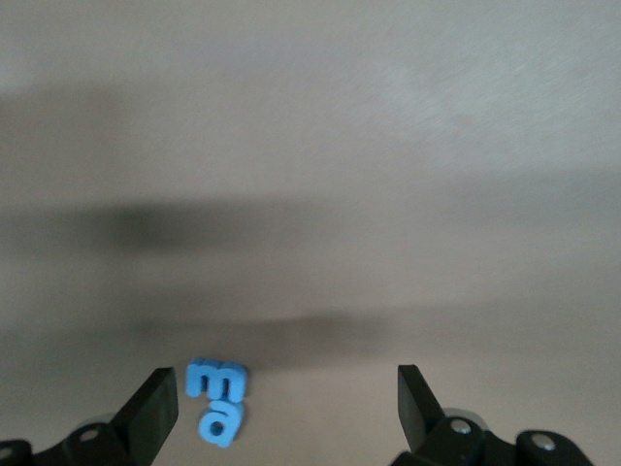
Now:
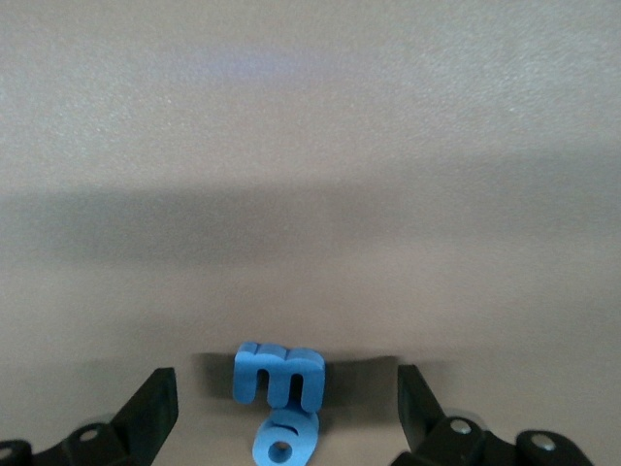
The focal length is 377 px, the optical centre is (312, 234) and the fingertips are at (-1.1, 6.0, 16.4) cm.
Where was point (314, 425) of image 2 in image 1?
[238, 410]
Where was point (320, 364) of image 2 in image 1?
[241, 373]
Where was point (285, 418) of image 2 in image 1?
[219, 406]
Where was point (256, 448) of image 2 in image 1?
[201, 426]
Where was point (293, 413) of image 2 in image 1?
[224, 403]
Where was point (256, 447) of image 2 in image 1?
[201, 425]
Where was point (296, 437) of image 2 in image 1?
[227, 418]
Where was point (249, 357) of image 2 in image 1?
[196, 368]
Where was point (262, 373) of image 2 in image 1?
[204, 377]
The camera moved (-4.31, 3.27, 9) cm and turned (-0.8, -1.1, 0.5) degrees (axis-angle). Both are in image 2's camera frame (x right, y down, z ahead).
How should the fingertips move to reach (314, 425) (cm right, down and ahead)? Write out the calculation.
Match in image 1: (238, 410)
Lens distortion: small
Without the rotation = (238, 410) rotated by (0.8, 1.1, -0.5) degrees = (247, 404)
Parallax in x = 247 - 314 = -67 px
Pixels from centre = 247 - 312 = -65 px
Depth = (focal length × move right - pixels from centre × move ahead) / parallax = (377 × (-4.31) - (-65) × 9) / (-67) = (-1624.87 - (-585)) / (-67) = -1039.87 / (-67) = 15.5 cm
Right of the camera = (x - centre x) × depth / focal length = (314 - 312) × 15.5 / 377 = 0.1 cm
Down from the camera = (y - centre y) × depth / focal length = (425 - 234) × 15.5 / 377 = 7.9 cm
Offset = (right, down, depth) - fingertips = (0.1, 7.9, 15.5) - (-1.1, 6.0, 16.4) = (1.2, 1.9, -0.9) cm
Between the fingers? no
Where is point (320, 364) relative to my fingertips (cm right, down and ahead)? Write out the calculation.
Match in image 1: (241, 373)
Lens distortion: small
Without the rotation = (241, 373) rotated by (0.8, 1.1, -0.5) degrees = (250, 367)
Parallax in x = 250 - 320 = -70 px
Pixels from centre = 250 - 312 = -62 px
Depth = (focal length × move right - pixels from centre × move ahead) / parallax = (377 × (-4.31) - (-62) × 9) / (-70) = (-1624.87 - (-558)) / (-70) = -1066.87 / (-70) = 15.2 cm
Right of the camera = (x - centre x) × depth / focal length = (320 - 312) × 15.2 / 377 = 0.3 cm
Down from the camera = (y - centre y) × depth / focal length = (364 - 234) × 15.2 / 377 = 5.2 cm
Offset = (right, down, depth) - fingertips = (0.3, 5.2, 15.2) - (-1.1, 6.0, 16.4) = (1.4, -0.8, -1.2) cm
Between the fingers? yes
